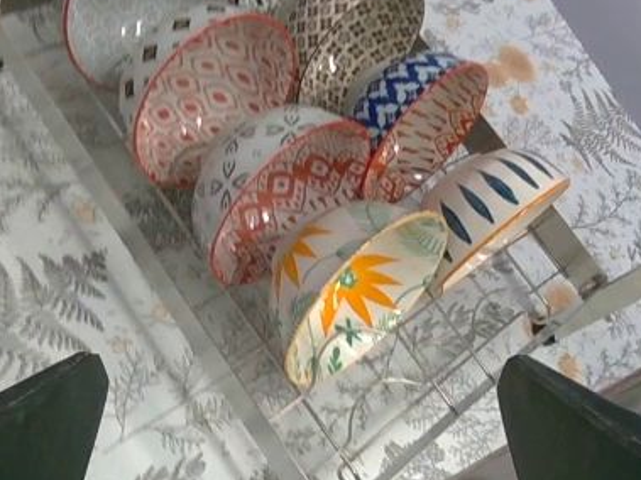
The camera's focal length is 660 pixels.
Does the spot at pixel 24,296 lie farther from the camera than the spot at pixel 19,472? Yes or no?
Yes
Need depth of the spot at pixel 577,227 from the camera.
0.609 m
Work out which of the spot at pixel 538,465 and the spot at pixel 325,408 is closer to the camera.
The spot at pixel 538,465
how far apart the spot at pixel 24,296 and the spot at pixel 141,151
0.111 m
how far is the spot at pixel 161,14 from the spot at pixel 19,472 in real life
0.369 m
